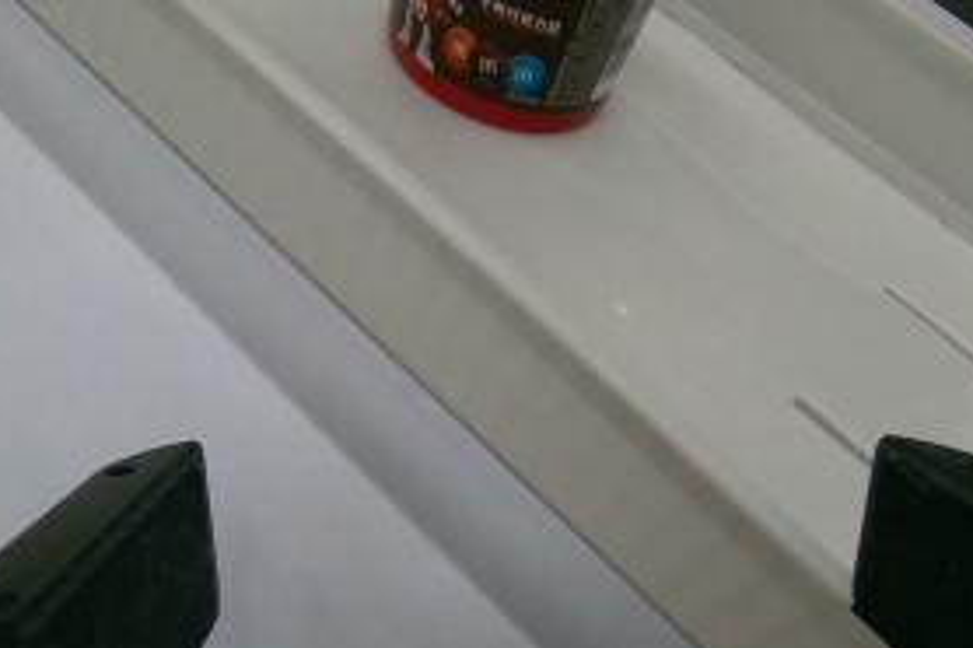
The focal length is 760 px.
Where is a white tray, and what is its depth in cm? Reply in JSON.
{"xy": [841, 250], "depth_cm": 22.2}
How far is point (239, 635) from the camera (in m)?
0.118
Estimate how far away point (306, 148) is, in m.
0.135
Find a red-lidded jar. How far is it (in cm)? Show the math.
Pixel: (516, 61)
Edge pixels: (404, 66), (621, 66)
Size in pixels = 621 - 404 = 217 px
True size ~ 5.7 cm
Depth = focal length * true size / size in pixels = 760 * 5.7 / 217 = 20.0 cm
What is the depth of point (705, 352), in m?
0.182
